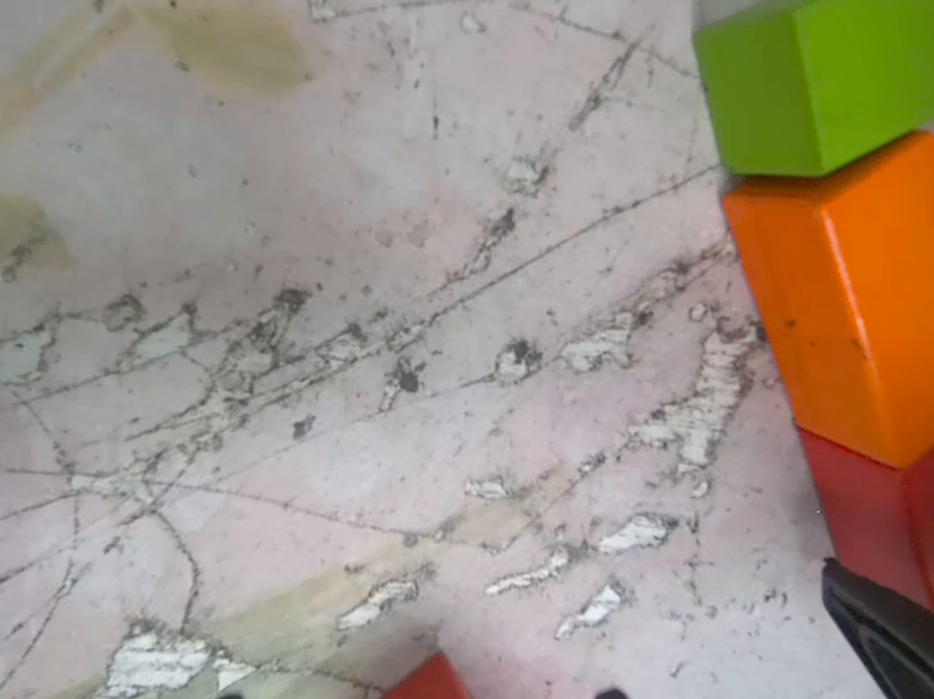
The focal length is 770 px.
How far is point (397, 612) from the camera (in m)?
0.165
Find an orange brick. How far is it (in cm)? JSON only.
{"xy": [847, 243], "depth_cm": 14.6}
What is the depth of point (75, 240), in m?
0.134
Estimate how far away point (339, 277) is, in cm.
14.9
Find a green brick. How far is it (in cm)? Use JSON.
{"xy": [900, 35], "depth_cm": 14.2}
